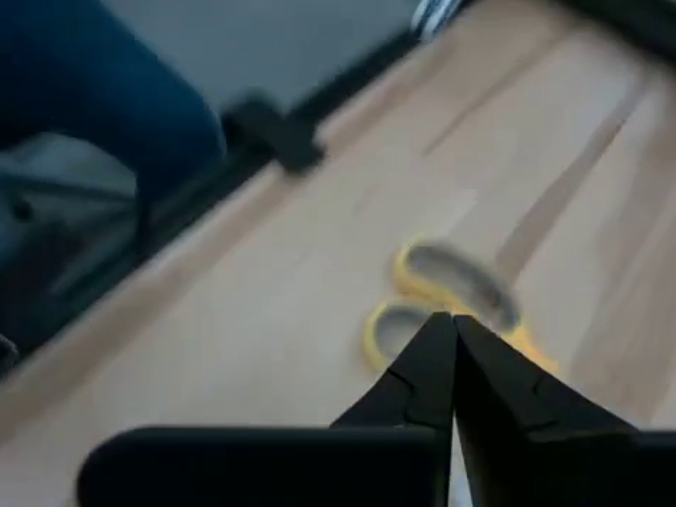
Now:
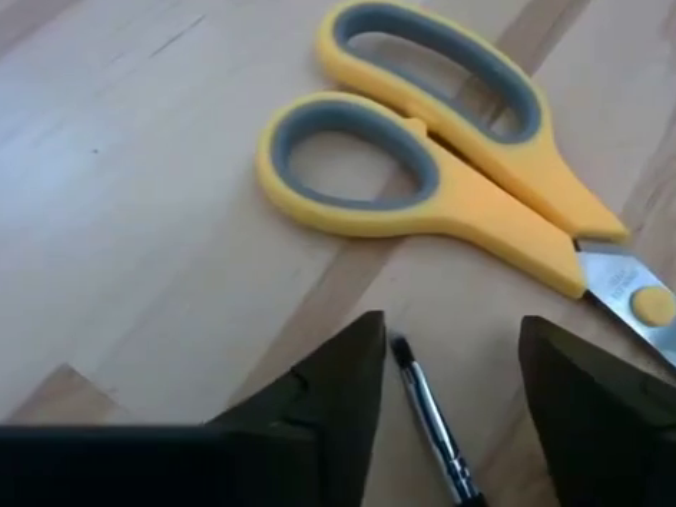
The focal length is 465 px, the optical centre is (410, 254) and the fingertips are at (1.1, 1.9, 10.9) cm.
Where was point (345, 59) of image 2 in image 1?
[410, 276]
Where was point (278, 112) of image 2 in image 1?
[374, 310]
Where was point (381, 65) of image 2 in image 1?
[429, 278]
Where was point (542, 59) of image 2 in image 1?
[519, 273]
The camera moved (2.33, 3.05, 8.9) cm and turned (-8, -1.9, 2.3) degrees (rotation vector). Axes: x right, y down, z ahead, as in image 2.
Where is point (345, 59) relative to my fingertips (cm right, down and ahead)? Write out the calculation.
Match in image 1: (410, 276)
Lens distortion: small
With the camera's turn undone = (410, 276) rotated by (8, 1.9, -2.3) degrees = (425, 211)
Disparity in y = 211 - 59 = 152 px
Pixels from centre = 211 - 254 = -43 px
Depth = (focal length * move down - pixels from centre * move ahead) / disparity = (465 * 3.05 - (-43) * 8.9) / 152 = (1418.25 - (-382.7)) / 152 = 1800.95 / 152 = 11.8 cm
Right of the camera = (x - centre x) * depth / focal length = (345 - 410) * 11.8 / 465 = -1.6 cm
Down from the camera = (y - centre y) * depth / focal length = (59 - 254) * 11.8 / 465 = -4.9 cm
From the fingertips = (right, down, depth) - fingertips = (-1.6, -4.9, 11.8) - (1.1, 1.9, 10.9) = (-2.7, -6.8, 0.9) cm
Is that point where the fingertips would close? no
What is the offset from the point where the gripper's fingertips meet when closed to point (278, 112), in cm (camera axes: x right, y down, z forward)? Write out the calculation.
Match in image 1: (374, 310)
Lens distortion: small
With the camera's turn undone = (374, 310) rotated by (8, 1.9, -2.3) degrees = (391, 246)
Disparity in y = 246 - 112 = 134 px
Pixels from centre = 246 - 254 = -8 px
Depth = (focal length * move down - pixels from centre * move ahead) / disparity = (465 * 3.05 - (-8) * 8.9) / 134 = (1418.25 - (-71.2)) / 134 = 1489.45 / 134 = 11.1 cm
Right of the camera = (x - centre x) * depth / focal length = (278 - 410) * 11.1 / 465 = -3.2 cm
Down from the camera = (y - centre y) * depth / focal length = (112 - 254) * 11.1 / 465 = -3.4 cm
From the fingertips = (right, down, depth) - fingertips = (-3.2, -3.4, 11.1) - (1.1, 1.9, 10.9) = (-4.3, -5.3, 0.2) cm
Is that point where the fingertips would close? no
